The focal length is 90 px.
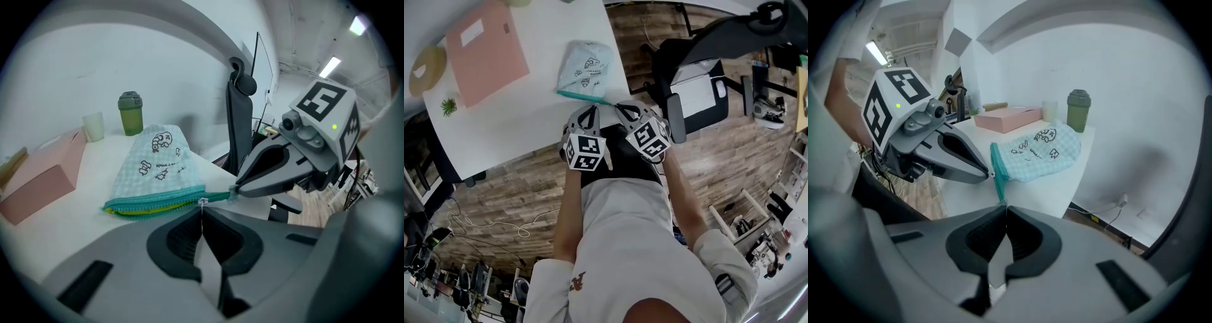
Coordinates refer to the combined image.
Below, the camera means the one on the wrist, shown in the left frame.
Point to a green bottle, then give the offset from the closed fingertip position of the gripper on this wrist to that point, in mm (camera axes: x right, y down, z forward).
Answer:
[131, 114], offset (-248, -215, 155)

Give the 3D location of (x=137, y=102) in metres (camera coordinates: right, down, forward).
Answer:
(-0.215, -0.198, 0.254)

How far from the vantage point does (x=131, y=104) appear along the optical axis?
0.796 feet

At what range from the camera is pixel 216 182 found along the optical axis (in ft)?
0.566

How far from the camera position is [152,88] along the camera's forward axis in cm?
44.4

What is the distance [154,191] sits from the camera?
0.417 ft

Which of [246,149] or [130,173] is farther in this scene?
[246,149]

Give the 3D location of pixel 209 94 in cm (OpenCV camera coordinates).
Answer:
(7.6, -62.9, 79.1)

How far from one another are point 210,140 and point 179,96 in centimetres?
69.6

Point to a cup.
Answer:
(94, 126)

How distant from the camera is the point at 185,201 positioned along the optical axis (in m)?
0.122

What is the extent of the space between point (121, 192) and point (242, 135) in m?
0.538

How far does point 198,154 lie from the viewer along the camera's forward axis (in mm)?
1154

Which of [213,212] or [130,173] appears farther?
[130,173]

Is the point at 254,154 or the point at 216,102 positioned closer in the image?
the point at 254,154

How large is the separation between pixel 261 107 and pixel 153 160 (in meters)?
1.728

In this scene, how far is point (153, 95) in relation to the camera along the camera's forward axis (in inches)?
18.72

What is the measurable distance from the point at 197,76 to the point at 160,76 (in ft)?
1.048

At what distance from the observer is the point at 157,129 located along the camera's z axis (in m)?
0.172
